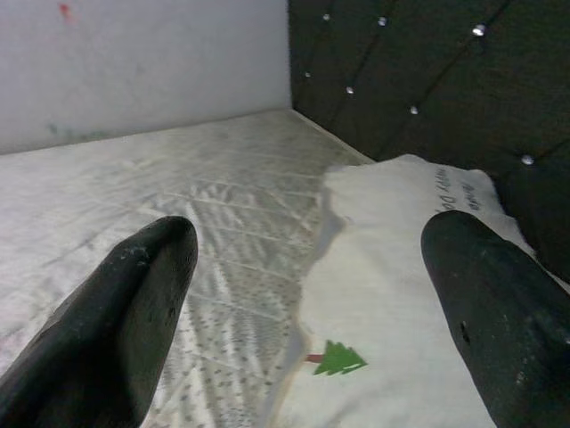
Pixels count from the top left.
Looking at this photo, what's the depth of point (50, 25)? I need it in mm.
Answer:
~966 millimetres.
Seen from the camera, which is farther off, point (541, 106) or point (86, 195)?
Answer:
Point (86, 195).
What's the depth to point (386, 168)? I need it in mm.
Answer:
~605 millimetres.
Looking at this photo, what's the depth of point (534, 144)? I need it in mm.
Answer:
~558 millimetres.
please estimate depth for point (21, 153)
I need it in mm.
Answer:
~1043 millimetres.
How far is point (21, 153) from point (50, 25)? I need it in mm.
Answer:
~367 millimetres.
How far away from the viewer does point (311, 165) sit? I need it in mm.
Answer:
~945 millimetres.
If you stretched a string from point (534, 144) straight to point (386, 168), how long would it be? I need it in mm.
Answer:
~227 millimetres.
